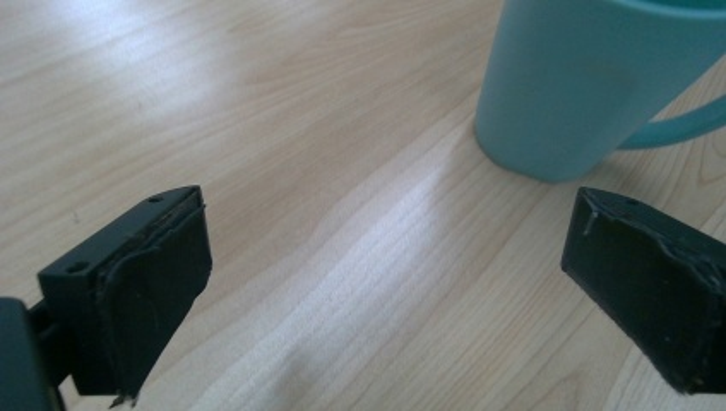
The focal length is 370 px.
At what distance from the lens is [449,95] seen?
23.9 cm

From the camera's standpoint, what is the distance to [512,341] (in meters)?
0.160

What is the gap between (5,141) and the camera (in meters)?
0.209

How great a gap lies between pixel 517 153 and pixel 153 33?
25.9 centimetres

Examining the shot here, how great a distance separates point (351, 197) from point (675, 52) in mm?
141

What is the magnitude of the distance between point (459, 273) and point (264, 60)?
0.187 meters

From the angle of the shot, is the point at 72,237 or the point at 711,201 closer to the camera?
the point at 72,237

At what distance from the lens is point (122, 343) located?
5.9cm

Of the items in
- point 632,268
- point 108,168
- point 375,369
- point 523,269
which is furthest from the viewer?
point 108,168

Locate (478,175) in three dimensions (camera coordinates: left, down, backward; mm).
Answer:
(-64, -17, -206)

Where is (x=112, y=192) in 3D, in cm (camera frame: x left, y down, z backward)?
(13.2, -0.7, -19.4)

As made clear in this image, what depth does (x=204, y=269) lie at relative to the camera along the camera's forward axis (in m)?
0.083

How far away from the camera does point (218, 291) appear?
0.550ft

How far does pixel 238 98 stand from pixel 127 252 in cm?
19.0

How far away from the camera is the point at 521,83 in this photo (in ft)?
0.539

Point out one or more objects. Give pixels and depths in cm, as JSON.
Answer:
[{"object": "mug", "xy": [589, 81], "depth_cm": 14.3}]

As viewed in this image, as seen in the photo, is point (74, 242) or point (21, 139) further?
point (21, 139)

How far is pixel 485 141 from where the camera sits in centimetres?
20.9
